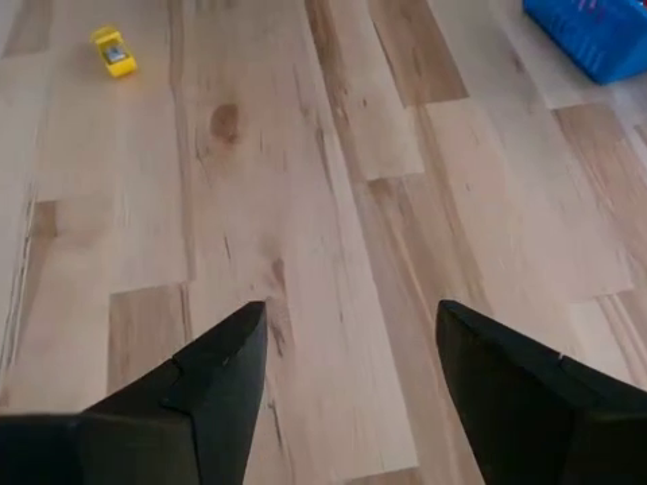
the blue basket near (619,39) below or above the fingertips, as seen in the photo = Above
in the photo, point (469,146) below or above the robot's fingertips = Above
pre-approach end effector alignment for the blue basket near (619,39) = Right 16.0 centimetres; up 7.8 centimetres
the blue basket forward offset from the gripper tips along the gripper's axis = 17.4 centimetres
